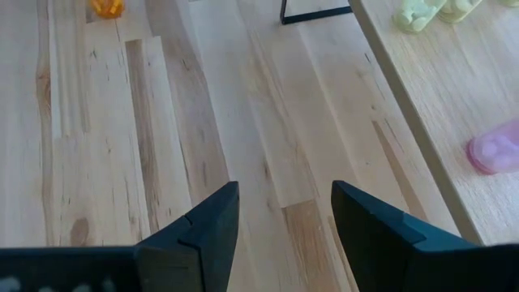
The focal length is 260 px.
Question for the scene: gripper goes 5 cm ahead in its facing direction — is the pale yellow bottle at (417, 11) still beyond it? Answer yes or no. Yes
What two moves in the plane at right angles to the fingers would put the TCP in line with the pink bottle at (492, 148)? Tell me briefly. Go 10.9 cm to the right and 0.7 cm up.
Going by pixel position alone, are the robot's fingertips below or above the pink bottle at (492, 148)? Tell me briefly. In the camera image, the robot's fingertips are below the pink bottle at (492, 148).
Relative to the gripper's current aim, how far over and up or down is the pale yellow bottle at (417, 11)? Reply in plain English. 9.0 cm to the right and 7.9 cm up in the gripper's own frame.
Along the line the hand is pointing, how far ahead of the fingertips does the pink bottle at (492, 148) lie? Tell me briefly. 3.3 cm from the fingertips.
